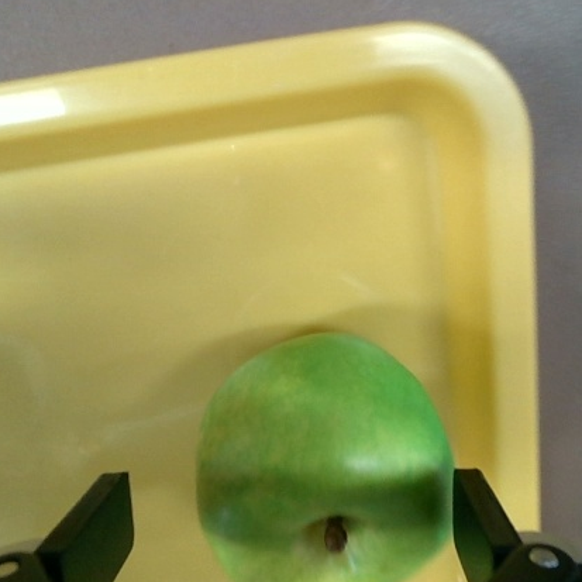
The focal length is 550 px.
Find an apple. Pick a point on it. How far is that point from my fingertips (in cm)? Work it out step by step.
Where the fingertips would meet: pixel (292, 481), depth ~ 16.4 cm
Apple: pixel (324, 491), depth ~ 13.6 cm
Ahead = object depth - fingertip depth = 13.6 - 16.4 = -2.8 cm
Right of the fingertips ~ 1.0 cm
Down from the fingertips ~ -0.8 cm
Distance = sqrt(ahead**2 + right**2 + down**2) = sqrt((-2.8)**2 + 1.0**2 + (-0.8)**2) = 3.1 cm
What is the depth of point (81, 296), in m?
0.189
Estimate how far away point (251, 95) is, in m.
0.151
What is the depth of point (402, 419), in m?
0.145
